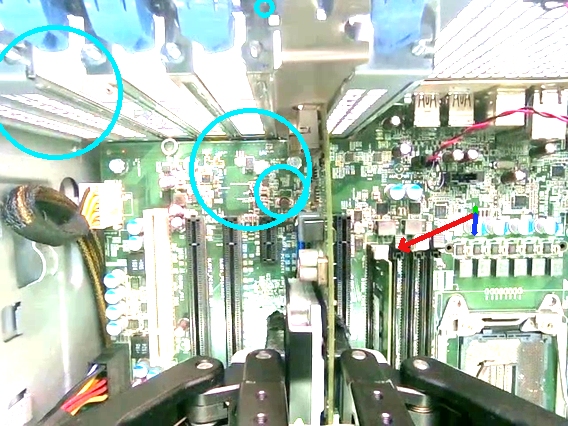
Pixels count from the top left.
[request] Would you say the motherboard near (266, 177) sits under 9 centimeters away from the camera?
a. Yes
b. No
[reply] b. No
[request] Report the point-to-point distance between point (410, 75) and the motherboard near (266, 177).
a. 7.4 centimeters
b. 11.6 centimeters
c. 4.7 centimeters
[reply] b. 11.6 centimeters
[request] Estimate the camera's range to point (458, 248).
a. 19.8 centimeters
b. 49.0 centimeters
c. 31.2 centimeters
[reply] a. 19.8 centimeters
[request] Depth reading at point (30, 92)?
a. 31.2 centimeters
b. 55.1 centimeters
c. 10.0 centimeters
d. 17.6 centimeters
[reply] c. 10.0 centimeters
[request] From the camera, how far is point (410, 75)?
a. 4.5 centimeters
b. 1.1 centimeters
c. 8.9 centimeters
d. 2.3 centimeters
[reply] c. 8.9 centimeters
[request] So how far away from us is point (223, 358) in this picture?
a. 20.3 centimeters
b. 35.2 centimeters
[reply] a. 20.3 centimeters
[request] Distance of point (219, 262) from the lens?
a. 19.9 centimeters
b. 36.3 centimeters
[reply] a. 19.9 centimeters
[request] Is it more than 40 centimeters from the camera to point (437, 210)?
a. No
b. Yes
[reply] a. No
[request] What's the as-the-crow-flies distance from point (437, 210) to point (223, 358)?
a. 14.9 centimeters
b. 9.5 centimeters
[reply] a. 14.9 centimeters
